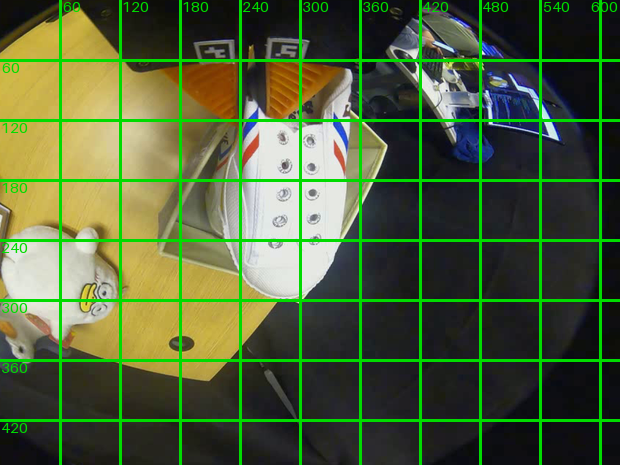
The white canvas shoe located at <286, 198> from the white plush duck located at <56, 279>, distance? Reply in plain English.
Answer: About 0.315 m, straight-line.
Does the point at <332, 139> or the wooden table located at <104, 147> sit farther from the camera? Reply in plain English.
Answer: The wooden table located at <104, 147> is further away.
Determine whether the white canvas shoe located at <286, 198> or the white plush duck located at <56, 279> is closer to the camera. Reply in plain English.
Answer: The white canvas shoe is closest.
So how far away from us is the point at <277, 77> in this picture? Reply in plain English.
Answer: I'd say 0.081 m.
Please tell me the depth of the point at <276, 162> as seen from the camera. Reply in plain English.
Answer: 0.120 m or so.
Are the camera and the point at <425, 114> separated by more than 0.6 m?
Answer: yes
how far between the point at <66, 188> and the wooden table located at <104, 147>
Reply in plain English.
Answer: Approximately 0.100 m.
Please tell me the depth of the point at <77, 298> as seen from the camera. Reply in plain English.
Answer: Roughly 0.194 m.
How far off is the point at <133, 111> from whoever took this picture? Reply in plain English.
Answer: The point at <133, 111> sits about 0.235 m away.
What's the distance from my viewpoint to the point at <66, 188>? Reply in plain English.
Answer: Somewhere near 0.212 m.
